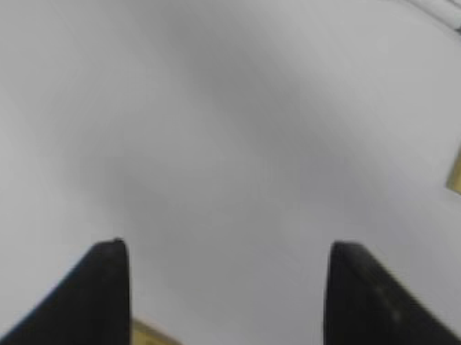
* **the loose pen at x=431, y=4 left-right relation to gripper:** Right
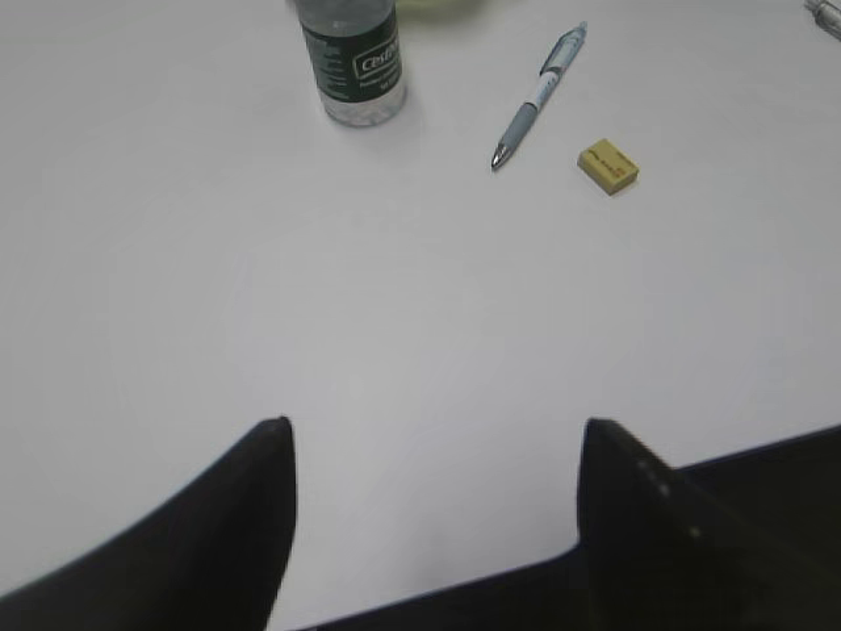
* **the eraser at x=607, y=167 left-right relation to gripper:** Right
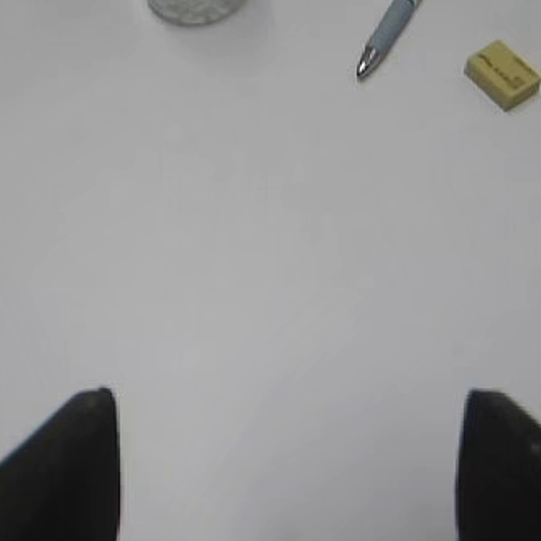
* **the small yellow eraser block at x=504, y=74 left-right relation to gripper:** Right
